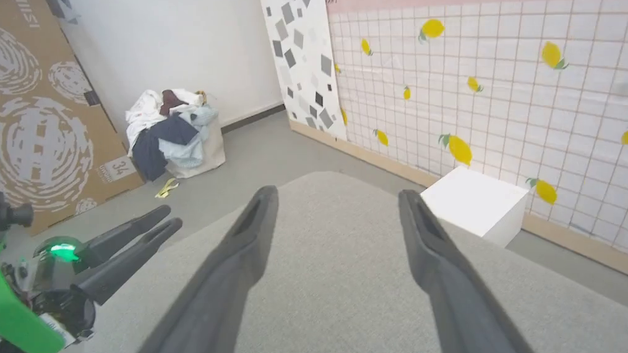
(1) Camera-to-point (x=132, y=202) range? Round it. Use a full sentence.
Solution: From the viewpoint of this photo, point (x=132, y=202) is 1.6 m away.
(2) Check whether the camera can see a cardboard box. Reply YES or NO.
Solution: YES
